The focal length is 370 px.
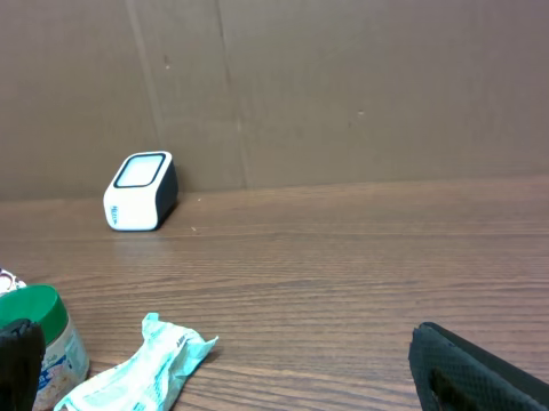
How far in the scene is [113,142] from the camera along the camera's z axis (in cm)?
65.8

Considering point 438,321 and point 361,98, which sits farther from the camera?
point 361,98

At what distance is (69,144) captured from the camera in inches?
26.61

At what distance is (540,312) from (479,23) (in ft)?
1.183

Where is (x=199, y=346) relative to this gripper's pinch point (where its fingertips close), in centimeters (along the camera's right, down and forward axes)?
(-5.4, 8.6, 21.7)

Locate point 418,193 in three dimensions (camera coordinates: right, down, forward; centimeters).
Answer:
(20.6, -1.7, 56.2)

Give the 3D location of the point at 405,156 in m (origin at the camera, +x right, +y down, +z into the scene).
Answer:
(0.198, -0.074, 0.589)

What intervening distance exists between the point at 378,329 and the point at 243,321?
0.124 metres

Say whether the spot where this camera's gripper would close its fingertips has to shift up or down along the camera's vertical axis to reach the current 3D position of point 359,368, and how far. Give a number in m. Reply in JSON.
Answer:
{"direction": "down", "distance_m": 0.095}

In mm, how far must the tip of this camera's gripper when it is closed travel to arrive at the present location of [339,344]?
255

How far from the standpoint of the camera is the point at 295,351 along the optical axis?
0.323 meters

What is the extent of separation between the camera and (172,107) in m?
0.609

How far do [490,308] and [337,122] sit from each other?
0.333 meters

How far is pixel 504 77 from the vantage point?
521 mm

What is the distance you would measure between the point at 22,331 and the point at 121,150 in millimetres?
637

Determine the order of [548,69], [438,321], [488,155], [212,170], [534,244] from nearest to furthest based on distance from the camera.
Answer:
[438,321]
[534,244]
[548,69]
[488,155]
[212,170]

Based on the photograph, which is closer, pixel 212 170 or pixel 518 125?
pixel 518 125

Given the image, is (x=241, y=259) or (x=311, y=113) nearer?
(x=241, y=259)

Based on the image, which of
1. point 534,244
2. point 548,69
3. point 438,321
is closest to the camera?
point 438,321

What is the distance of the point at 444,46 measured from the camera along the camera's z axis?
0.513m

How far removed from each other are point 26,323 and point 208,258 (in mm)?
383

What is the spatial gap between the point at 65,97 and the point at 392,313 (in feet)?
2.076

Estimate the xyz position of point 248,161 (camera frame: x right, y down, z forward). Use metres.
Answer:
(-0.045, -0.075, 0.633)

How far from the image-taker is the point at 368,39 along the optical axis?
1.712 ft

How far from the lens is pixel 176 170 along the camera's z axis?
66.3 centimetres

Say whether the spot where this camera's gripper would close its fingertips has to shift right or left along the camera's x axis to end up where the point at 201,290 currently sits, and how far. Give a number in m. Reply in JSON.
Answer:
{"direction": "left", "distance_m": 0.071}

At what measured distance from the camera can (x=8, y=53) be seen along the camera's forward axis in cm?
61.0
